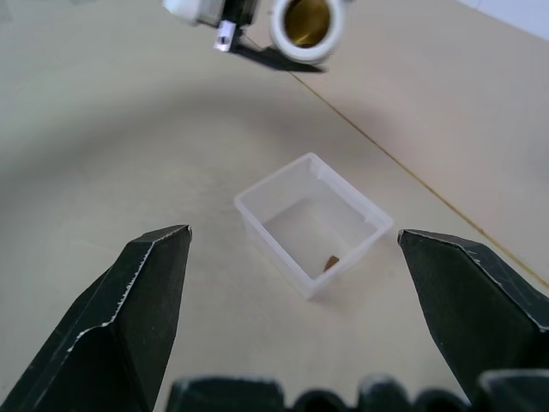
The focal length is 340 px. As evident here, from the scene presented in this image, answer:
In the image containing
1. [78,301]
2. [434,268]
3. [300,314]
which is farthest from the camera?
[300,314]

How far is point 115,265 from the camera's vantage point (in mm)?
70

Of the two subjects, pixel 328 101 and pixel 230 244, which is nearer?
pixel 230 244

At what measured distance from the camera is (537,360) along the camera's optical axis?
0.191 feet

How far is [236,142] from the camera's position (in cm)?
35.1

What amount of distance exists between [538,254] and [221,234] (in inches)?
10.47

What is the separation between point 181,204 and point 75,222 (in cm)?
8.8

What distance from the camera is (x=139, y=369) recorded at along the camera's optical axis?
6.5cm

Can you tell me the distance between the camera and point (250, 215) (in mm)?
269

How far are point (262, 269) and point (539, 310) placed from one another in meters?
0.211

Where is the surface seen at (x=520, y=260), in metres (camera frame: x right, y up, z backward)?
(0.208, -0.043, -0.277)

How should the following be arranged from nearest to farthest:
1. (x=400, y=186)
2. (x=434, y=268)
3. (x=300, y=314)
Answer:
(x=434, y=268), (x=300, y=314), (x=400, y=186)

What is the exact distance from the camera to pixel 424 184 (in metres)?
0.326

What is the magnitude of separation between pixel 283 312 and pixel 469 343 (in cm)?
17.9

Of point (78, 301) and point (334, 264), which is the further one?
point (334, 264)

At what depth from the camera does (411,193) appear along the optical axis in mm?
317

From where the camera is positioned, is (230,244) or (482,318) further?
(230,244)

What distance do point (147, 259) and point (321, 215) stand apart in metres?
0.231

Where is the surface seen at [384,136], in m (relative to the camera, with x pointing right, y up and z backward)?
(0.126, 0.077, -0.367)

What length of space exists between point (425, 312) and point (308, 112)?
32.6 centimetres

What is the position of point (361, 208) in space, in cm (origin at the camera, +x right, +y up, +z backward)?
(7.3, 0.0, -26.8)

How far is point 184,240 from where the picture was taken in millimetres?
99

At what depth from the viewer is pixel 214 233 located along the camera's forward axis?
11.08 inches
